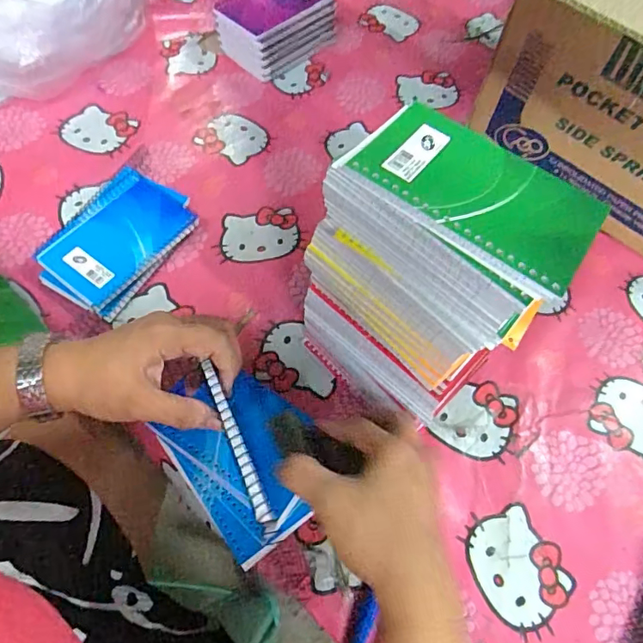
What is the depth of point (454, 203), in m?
0.28
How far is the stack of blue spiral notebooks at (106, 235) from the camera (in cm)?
50.7
